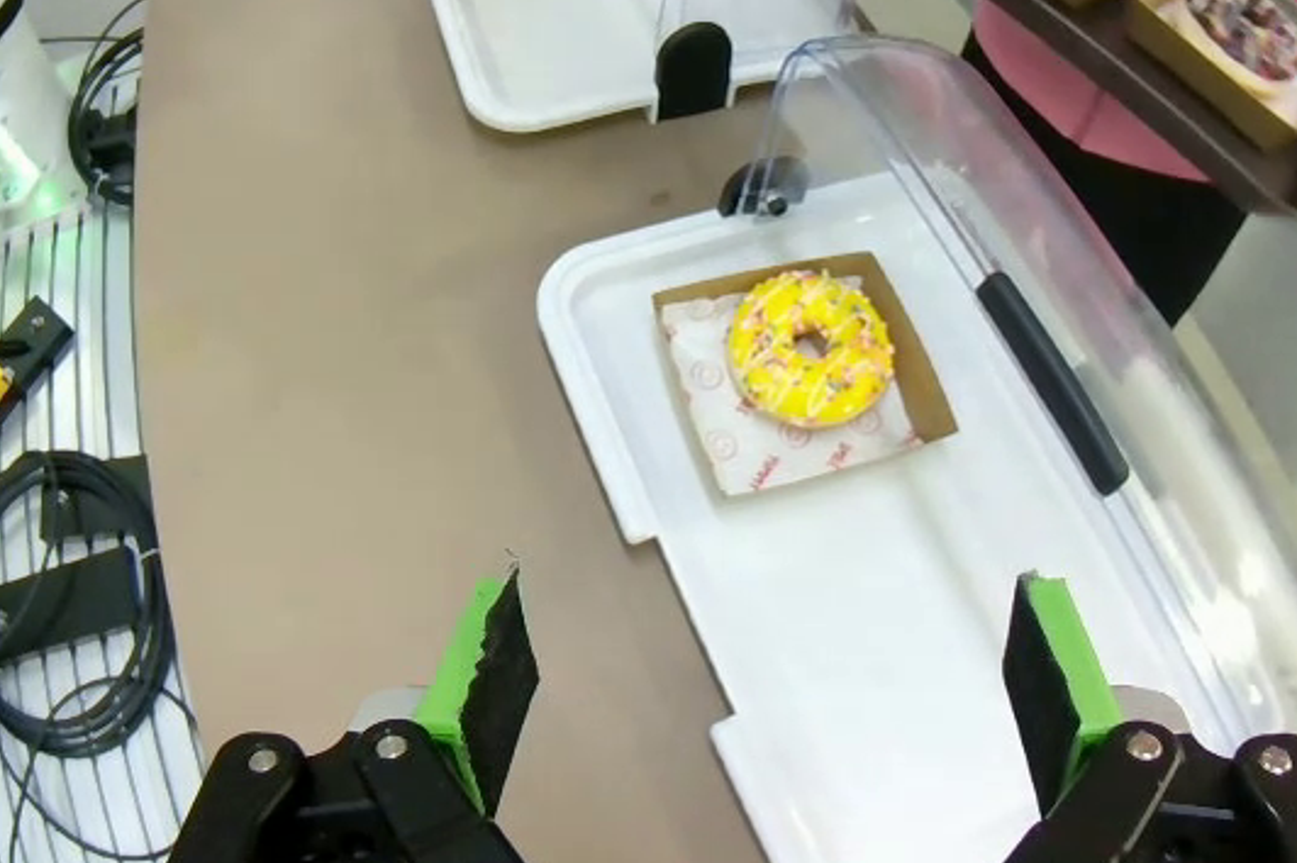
Prompt: What depth does the camera see the yellow donut near (800, 388) at?
A: 23.3 cm
B: 48.1 cm
C: 205.9 cm
D: 99.5 cm
Response: B

Prompt: Is the yellow donut near (800, 388) small enough across to fit a 20 cm opening?
A: Yes
B: No
Response: A

